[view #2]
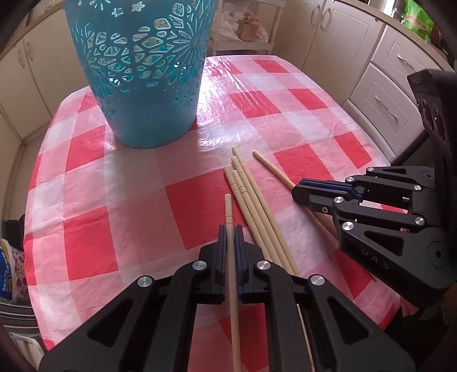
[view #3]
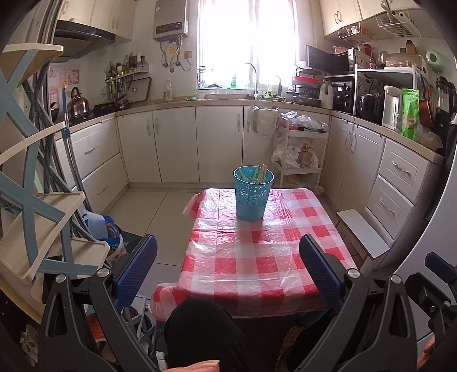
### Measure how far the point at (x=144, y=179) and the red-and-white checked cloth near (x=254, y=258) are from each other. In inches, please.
57.0 in.

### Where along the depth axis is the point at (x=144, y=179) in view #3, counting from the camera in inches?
62.1 in.

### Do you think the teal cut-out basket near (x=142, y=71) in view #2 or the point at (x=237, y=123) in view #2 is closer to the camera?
The teal cut-out basket near (x=142, y=71) in view #2.

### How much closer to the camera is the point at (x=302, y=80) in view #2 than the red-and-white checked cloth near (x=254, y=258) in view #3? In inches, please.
7.2 in.

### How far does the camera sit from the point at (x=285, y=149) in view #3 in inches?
44.8 in.

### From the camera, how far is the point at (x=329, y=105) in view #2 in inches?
9.8 in.

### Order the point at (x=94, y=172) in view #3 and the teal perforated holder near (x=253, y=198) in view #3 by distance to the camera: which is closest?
The teal perforated holder near (x=253, y=198) in view #3.

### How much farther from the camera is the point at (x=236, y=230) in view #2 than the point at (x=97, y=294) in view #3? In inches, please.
2.7 in.

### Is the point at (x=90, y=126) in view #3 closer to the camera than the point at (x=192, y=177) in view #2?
No.

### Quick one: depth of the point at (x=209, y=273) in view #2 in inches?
3.0 in.

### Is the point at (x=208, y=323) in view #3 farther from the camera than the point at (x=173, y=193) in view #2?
Yes.

